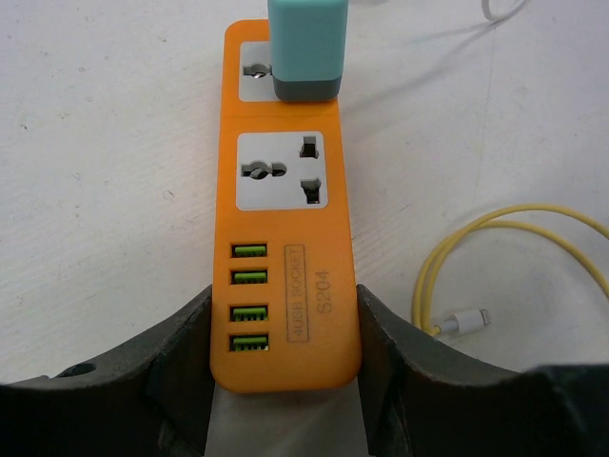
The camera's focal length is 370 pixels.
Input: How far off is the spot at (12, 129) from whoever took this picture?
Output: 0.167 m
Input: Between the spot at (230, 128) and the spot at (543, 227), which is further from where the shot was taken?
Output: the spot at (543, 227)
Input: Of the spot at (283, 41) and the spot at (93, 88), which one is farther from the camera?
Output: the spot at (93, 88)
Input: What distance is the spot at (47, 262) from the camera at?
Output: 0.148 m
